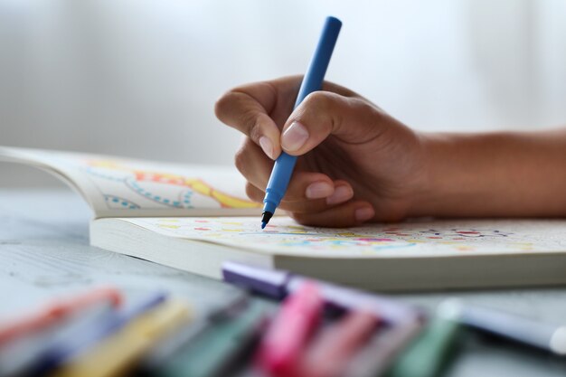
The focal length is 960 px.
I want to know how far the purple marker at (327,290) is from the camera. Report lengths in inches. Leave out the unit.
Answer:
17.9
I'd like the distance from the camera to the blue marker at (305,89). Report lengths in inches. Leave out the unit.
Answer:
26.6
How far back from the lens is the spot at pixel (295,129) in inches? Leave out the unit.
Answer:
24.6
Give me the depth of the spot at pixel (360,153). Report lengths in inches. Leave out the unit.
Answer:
27.5
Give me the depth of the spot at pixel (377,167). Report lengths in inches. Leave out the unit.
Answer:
28.0
